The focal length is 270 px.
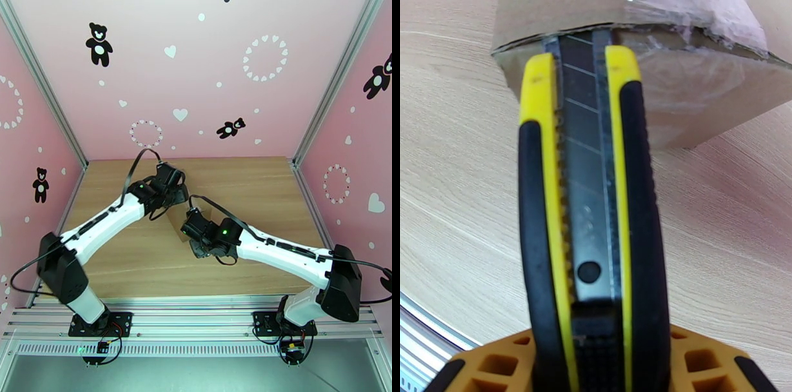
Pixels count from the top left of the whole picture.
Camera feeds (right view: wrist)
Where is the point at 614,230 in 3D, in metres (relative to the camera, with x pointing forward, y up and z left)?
(0.061, -0.008, -0.004)

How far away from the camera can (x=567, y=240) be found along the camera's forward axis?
6.1 cm

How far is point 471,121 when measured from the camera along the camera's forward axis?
0.229 meters

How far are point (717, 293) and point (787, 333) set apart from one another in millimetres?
146

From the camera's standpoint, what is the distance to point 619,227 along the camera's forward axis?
59 mm

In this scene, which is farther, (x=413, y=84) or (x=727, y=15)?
(x=413, y=84)

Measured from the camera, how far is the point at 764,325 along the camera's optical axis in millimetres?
235

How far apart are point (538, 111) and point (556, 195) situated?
0.066 ft

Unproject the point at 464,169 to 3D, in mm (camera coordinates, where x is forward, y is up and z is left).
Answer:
(228, 25, 121)

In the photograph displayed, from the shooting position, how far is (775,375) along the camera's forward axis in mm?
235

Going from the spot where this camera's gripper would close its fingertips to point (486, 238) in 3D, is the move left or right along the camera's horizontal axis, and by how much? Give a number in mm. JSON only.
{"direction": "left", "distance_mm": 99}

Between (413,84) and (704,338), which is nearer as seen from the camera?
(704,338)

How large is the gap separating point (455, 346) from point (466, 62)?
0.297 metres

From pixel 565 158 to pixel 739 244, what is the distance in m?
0.234

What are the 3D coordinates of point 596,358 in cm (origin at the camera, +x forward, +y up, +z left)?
(5.6, -3.8, 0.0)

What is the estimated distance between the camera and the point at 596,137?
0.064 meters

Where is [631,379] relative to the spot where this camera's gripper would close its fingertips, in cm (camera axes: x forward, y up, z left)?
(-3.4, 0.6, -0.7)

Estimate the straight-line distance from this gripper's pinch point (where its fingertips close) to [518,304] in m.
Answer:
0.163

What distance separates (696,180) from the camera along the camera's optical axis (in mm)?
235

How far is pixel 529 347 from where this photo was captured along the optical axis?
70 mm

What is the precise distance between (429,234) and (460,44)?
20.3cm

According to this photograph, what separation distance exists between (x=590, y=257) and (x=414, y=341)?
0.996 feet

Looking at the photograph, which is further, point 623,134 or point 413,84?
point 413,84

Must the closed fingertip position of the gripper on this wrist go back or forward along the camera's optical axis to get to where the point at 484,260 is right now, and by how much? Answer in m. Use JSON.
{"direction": "forward", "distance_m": 0.137}

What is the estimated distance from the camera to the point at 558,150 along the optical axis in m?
0.062
